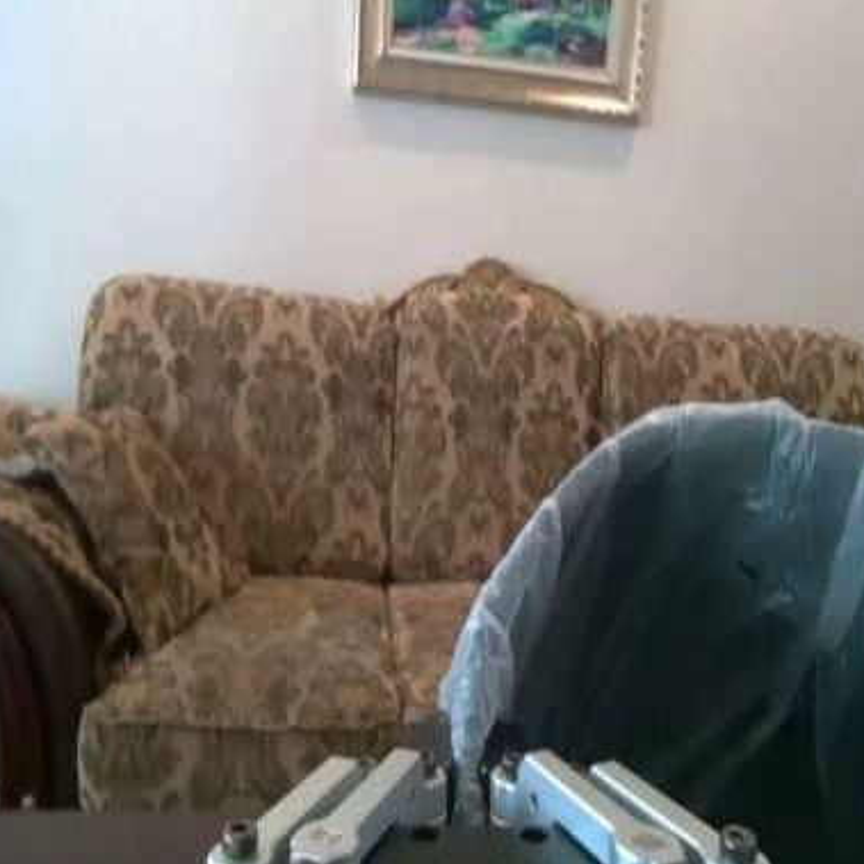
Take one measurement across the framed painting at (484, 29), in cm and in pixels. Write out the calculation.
Physical size ≈ 79.1 cm
Opposite edges: (359, 27), (644, 33)
Size in pixels = √((644 - 359)² + (33 - 27)²) = 285 px
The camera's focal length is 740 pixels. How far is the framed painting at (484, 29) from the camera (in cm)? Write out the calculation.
Distance from the camera = focal length × physical size / size in pixels = 740 × 79.1 / 285 = 205.4 cm
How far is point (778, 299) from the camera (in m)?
2.223
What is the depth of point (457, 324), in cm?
187.1
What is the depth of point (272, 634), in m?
1.398
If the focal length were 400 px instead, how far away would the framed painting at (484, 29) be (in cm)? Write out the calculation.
Distance from the camera = focal length × physical size / size in pixels = 400 × 79.1 / 285 = 111.0 cm
